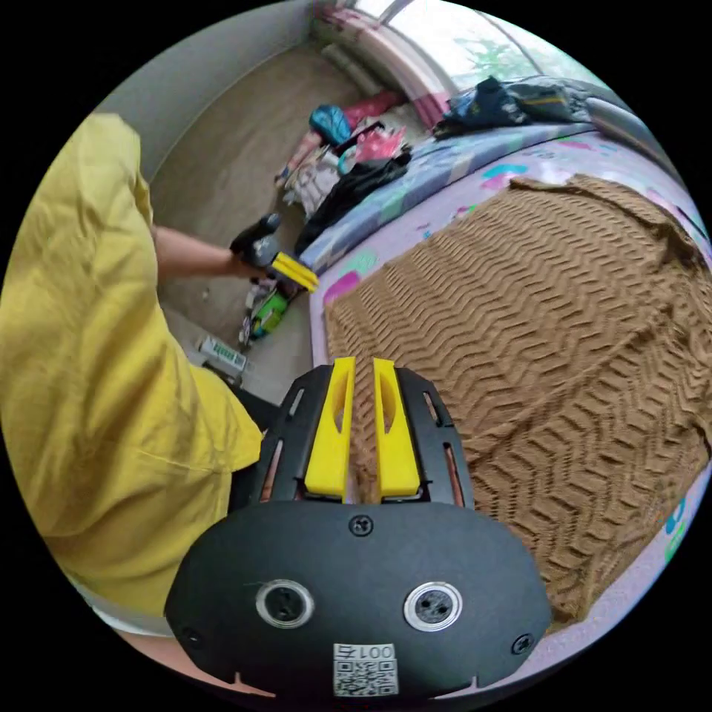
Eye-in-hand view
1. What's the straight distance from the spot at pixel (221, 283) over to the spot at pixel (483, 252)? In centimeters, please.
263.7 cm.
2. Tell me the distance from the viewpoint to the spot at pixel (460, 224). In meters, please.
0.316 m.
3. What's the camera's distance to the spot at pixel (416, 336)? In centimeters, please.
26.0 cm.
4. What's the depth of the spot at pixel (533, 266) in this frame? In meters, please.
0.192 m.
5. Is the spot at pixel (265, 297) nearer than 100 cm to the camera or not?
No.
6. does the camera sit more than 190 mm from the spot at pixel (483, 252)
Yes.
